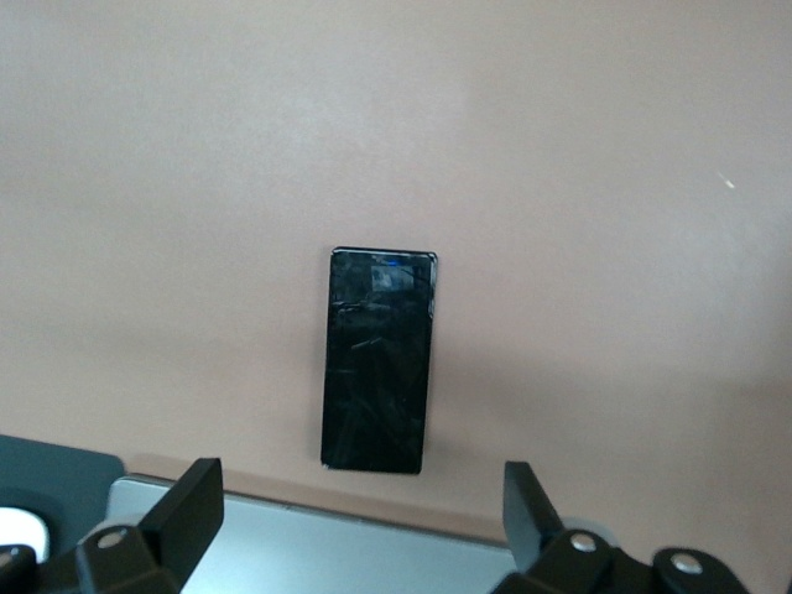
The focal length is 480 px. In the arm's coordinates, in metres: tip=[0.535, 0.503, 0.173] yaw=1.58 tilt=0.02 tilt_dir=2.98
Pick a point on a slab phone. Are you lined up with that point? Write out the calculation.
Slab phone: at (379, 359)
Where the gripper would land: (380, 363)
Gap right in the image ≈ -0.001 m
Gap up in the image ≈ 0.002 m
Image right, in the arm's axes = (cos(yaw), sin(yaw)) = (cos(1.58), sin(1.58)) = (-0.009, 1.000)
Image up, in the arm's axes = (-sin(yaw), cos(yaw)) = (-1.000, -0.009)
Move = gap right · image right + gap up · image up = -0.001 · (-0.009, 1.000) + 0.002 · (-1.000, -0.009) = (-0.002, -0.001) m
Target = tip + move = (0.535, 0.503) + (-0.002, -0.001) = (0.533, 0.502) m
Length of the move = √((-0.002)² + (-0.001)²) = 0.002 m
Lined up (within 0.02 m)? 0.002 < 0.02, so yes
